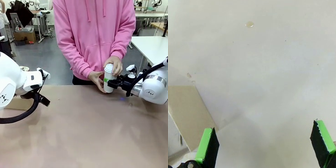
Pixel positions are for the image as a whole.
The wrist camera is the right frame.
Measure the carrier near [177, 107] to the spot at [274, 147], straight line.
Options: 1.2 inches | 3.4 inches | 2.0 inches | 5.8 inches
5.8 inches
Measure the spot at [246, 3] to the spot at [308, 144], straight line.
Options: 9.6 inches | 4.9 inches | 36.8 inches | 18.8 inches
9.6 inches
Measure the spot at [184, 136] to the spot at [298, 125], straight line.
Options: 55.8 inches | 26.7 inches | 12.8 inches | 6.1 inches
6.1 inches
